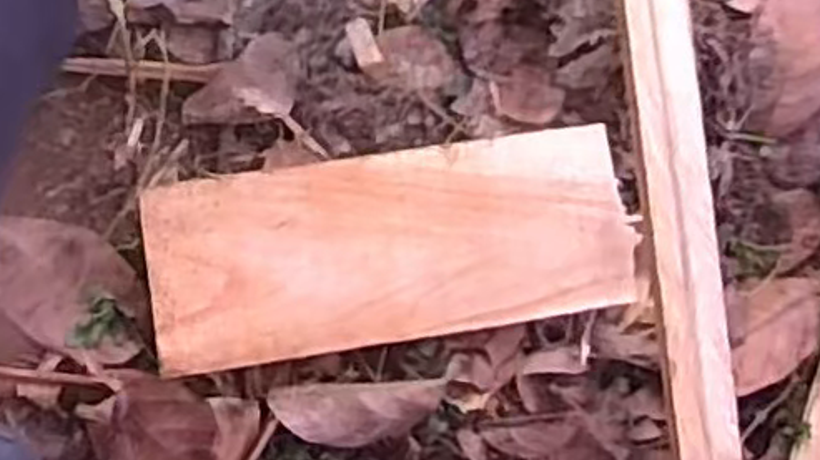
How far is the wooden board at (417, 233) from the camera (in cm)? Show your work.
Edge pixels: (148, 284), (626, 215)
Actual size ~ 31.1 cm
Size in pixels = sqrt((626 - 148)**2 + (284 - 215)**2) = 483 px
Focal length ~ 1040 px
Distance from the camera = focal length * actual size / size in pixels = 1040 * 31.1 / 483 = 67.0 cm
